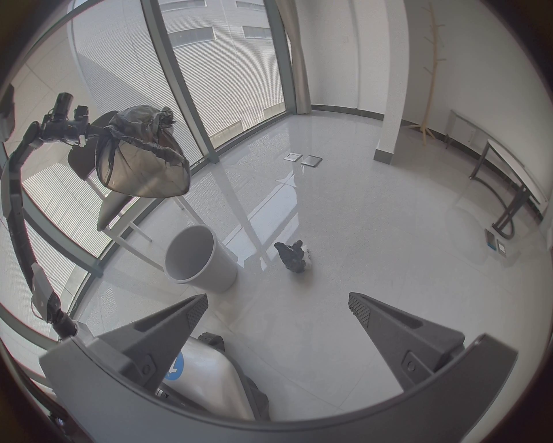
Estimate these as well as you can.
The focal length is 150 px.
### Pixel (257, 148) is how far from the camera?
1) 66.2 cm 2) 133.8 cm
2)

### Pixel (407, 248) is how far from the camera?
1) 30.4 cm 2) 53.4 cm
2)

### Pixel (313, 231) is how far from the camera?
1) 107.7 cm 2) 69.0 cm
2)

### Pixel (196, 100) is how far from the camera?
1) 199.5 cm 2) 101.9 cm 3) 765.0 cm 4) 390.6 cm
2)

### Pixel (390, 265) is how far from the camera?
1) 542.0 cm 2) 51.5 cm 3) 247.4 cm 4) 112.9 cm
2)

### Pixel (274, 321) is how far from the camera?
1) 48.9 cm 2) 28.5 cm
1)

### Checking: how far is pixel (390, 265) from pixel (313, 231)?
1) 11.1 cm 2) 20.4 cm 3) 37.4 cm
3)

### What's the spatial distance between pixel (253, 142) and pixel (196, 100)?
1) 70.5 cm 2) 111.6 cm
1)

